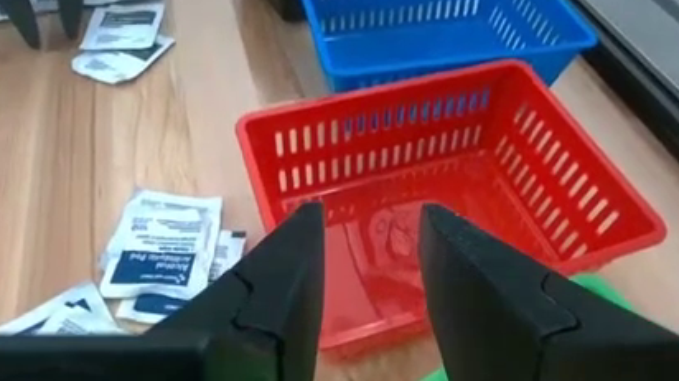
[request] If this image loads line by line from the bottom up, which of the wipe packet at (x=162, y=244) or the white packet at (x=147, y=309) appears on screen first? Return JSON.
[reply] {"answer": "the white packet"}
[request] Which side edge of the image is the red basket at (x=462, y=139) not close to, right or left? Return JSON.
[reply] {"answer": "left"}
